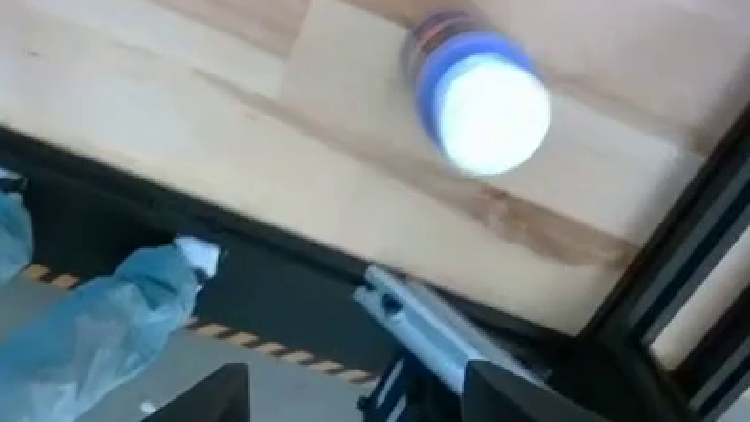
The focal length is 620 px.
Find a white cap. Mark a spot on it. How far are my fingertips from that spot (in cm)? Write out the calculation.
Where the fingertips would meet: at (372, 393), depth ≈ 10.9 cm
White cap: at (495, 104), depth ≈ 14.3 cm
Ahead = object depth - fingertip depth = 14.3 - 10.9 = 3.4 cm
Right of the fingertips ≈ 3.2 cm
Down from the fingertips ≈ -6.1 cm
Distance = √(ahead² + right² + down²) = √(3.4² + 3.2² + (-6.1)²) = 7.7 cm
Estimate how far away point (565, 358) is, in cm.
29.1
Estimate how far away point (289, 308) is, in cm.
29.5
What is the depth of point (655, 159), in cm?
24.7
